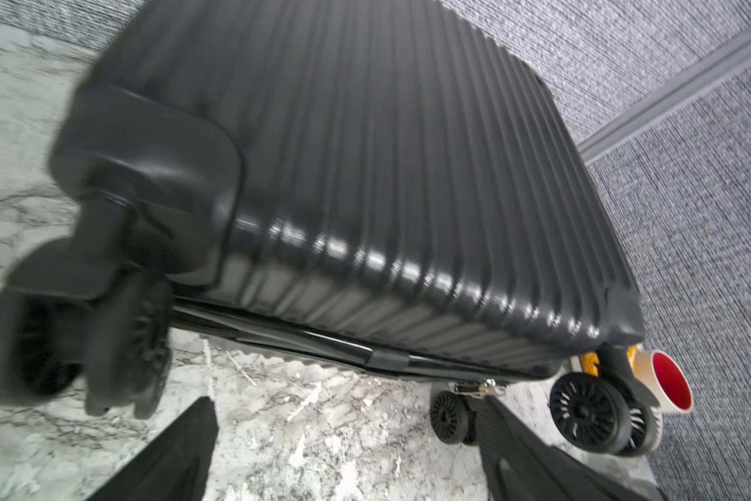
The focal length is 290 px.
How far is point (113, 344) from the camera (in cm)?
9.6
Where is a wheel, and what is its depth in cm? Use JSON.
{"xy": [589, 409], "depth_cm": 21.3}
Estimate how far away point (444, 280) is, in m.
0.15
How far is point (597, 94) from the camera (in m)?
0.56
